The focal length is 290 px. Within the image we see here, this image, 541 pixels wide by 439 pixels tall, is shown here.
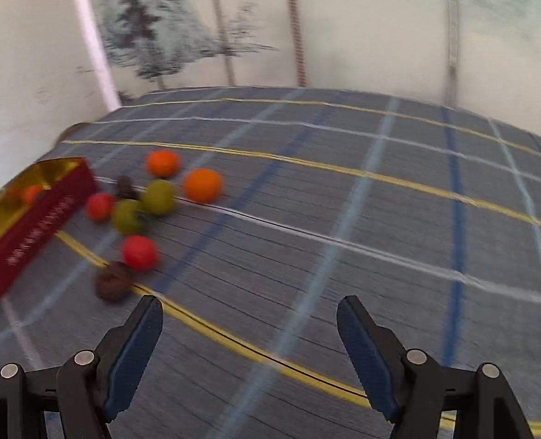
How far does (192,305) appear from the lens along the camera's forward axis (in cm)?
19.5

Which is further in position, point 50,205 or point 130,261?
point 50,205

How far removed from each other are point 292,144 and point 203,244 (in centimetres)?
19.8

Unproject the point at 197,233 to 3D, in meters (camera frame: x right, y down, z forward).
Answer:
(-0.067, 0.013, 0.254)

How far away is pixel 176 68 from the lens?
4.326 feet

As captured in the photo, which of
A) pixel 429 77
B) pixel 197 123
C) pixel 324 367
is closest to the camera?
pixel 324 367

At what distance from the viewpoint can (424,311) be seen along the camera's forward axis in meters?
0.168

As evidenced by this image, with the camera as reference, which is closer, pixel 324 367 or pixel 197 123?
pixel 324 367

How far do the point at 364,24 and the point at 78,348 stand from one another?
955mm

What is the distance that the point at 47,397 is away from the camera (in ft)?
0.158

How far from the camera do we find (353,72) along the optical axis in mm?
798

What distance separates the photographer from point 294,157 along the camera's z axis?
339 mm

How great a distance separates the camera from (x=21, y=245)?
231 millimetres

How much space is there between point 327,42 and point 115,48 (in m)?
1.397

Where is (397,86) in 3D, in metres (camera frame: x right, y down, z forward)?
(0.400, -0.411, 0.755)

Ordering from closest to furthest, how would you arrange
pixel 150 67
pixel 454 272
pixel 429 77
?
1. pixel 454 272
2. pixel 429 77
3. pixel 150 67

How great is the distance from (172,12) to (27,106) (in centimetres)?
106.5

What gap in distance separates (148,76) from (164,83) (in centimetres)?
14.1

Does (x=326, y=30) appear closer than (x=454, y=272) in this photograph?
No

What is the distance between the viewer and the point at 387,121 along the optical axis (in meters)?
0.408

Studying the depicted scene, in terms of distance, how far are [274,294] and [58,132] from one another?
195.0cm

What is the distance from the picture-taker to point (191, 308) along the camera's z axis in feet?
0.631

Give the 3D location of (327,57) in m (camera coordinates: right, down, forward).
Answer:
(0.191, -0.522, 0.805)
